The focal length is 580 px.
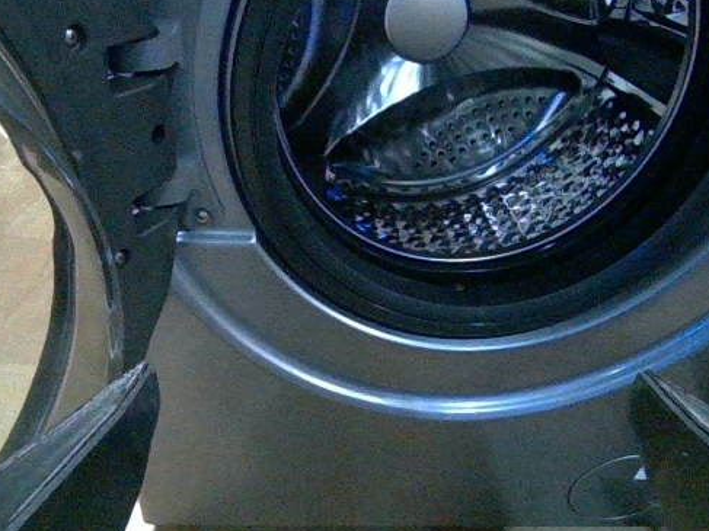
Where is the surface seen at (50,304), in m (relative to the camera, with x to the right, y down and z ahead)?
(-0.158, 0.020, 0.294)

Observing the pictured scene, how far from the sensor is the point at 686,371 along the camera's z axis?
52.2 centimetres

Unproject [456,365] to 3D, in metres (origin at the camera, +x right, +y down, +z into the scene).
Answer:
(0.088, 0.088, 0.507)

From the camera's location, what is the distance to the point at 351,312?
48.0cm

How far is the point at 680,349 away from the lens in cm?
50.2

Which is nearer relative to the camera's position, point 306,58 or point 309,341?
point 309,341

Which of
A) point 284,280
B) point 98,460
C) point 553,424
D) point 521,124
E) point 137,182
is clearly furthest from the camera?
point 521,124

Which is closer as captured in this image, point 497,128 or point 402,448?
point 402,448

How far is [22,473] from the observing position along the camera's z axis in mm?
69

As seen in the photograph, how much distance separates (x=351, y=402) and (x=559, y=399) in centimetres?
18.8

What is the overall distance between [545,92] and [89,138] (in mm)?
697

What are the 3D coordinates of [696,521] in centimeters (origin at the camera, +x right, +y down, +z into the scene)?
(4.9, 3.7, 8.4)

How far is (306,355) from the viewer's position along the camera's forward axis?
1.617ft

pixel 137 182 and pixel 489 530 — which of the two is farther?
pixel 489 530

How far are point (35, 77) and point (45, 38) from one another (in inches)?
0.70

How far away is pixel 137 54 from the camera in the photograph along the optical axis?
0.319 m

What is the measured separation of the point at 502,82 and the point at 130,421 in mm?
834

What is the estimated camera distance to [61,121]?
0.269m

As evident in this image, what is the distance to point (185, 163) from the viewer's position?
1.259ft

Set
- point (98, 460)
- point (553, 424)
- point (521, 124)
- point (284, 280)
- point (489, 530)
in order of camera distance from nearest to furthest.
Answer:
point (98, 460)
point (284, 280)
point (553, 424)
point (489, 530)
point (521, 124)

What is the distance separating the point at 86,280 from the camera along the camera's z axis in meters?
0.250

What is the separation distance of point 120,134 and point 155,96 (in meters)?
0.035

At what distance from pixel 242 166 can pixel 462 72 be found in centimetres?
52.1
